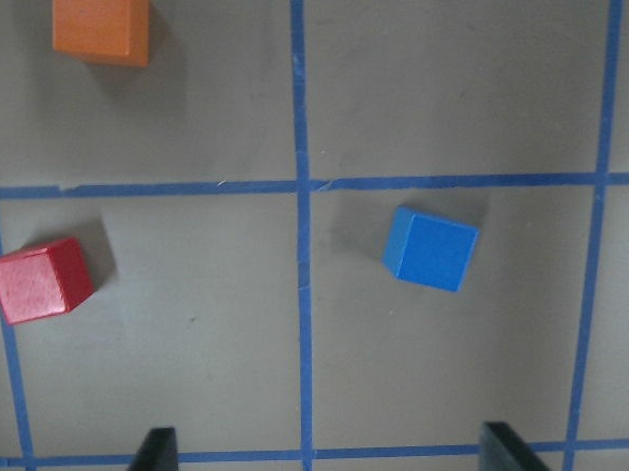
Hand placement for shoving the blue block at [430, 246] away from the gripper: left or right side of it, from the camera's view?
Left
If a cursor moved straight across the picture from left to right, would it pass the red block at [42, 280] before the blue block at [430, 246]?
Yes
